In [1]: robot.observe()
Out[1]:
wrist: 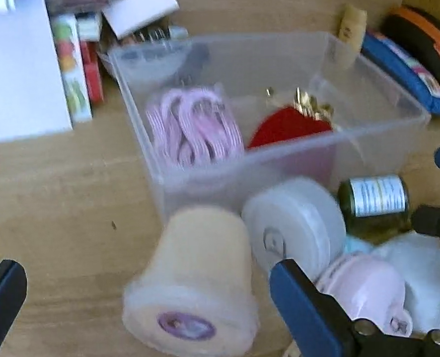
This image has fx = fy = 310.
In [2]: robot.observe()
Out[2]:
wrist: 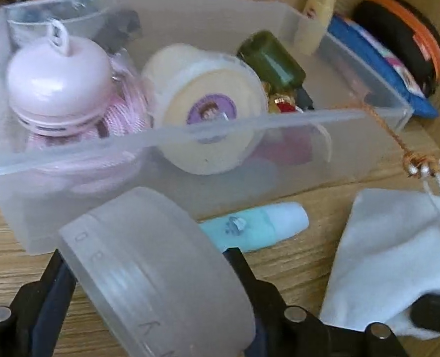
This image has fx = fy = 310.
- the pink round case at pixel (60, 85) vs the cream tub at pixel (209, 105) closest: the pink round case
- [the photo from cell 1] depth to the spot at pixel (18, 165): 232 millimeters
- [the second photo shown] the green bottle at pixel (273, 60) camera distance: 240 millimeters
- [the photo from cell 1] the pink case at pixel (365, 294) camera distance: 136 millimeters
